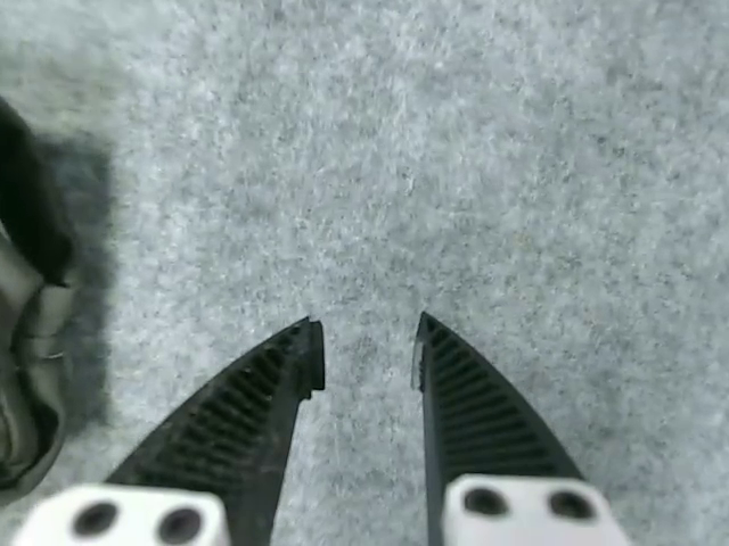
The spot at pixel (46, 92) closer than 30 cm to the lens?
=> yes
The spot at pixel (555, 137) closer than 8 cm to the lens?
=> no
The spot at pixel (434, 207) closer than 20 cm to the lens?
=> yes
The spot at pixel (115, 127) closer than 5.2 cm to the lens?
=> no
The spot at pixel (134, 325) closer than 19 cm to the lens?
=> yes
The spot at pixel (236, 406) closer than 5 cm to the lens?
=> no
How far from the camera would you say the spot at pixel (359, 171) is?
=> 13.2 cm
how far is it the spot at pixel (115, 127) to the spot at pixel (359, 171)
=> 5.9 cm
